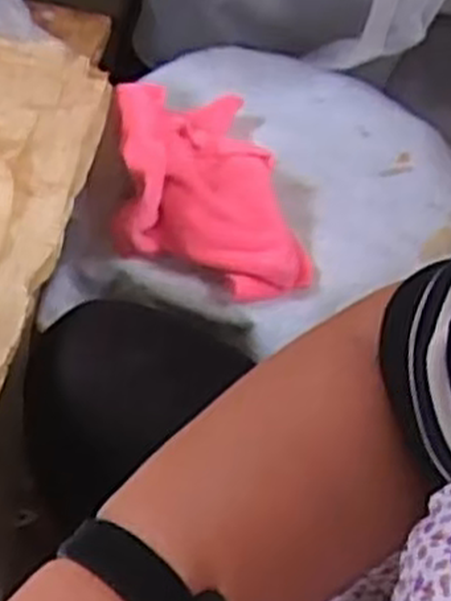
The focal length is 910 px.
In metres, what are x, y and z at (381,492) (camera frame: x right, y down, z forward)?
(0.059, 0.073, 0.350)

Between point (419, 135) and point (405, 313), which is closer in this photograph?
point (405, 313)

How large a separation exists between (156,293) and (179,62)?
0.25m

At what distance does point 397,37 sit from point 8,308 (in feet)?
1.30

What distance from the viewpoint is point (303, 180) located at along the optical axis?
0.77 m

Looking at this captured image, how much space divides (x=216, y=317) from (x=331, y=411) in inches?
12.42

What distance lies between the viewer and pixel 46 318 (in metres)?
0.73

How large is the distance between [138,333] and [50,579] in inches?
8.38

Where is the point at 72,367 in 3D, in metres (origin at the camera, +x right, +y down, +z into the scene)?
(-0.085, 0.037, 0.501)

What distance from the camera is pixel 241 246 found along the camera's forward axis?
0.66m

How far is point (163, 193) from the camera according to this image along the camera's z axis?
0.64 metres

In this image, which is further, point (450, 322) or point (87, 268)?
point (87, 268)

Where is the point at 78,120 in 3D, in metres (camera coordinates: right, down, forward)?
(-0.099, -0.119, 0.624)

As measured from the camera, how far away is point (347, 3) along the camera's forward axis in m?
0.80

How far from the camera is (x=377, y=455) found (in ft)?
1.15

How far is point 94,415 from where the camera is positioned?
48.9cm

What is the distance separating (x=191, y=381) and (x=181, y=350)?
0.083 ft

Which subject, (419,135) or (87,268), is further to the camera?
(419,135)

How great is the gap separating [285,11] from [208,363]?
42.0 centimetres

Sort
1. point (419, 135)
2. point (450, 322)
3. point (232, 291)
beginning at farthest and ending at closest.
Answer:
1. point (419, 135)
2. point (232, 291)
3. point (450, 322)

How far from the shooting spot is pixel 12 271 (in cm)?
53.5

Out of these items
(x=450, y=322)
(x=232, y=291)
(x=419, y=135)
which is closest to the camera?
(x=450, y=322)

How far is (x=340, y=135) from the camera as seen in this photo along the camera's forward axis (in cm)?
79.1
